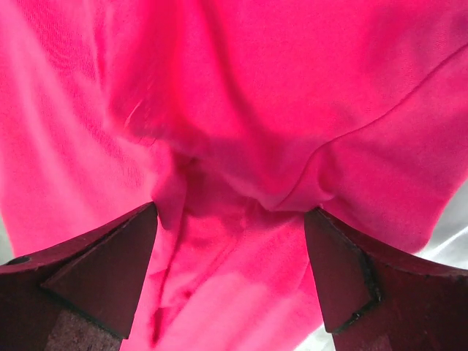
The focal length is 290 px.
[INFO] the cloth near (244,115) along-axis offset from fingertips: 2 cm
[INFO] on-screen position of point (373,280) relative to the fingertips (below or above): below
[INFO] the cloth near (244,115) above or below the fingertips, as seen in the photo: above
